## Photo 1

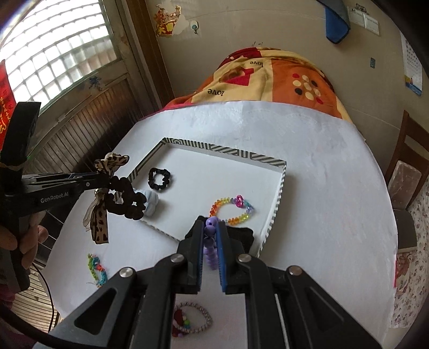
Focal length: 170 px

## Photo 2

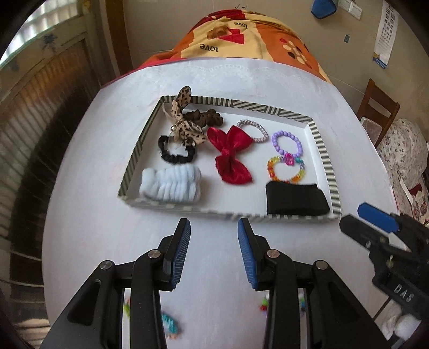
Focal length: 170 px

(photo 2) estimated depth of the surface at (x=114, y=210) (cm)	21.6
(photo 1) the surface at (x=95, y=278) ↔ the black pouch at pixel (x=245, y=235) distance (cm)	31.7
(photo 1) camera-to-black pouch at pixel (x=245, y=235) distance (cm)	24.3
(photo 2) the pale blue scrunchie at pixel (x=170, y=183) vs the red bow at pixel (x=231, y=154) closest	pale blue scrunchie
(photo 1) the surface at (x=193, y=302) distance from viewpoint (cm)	21.2
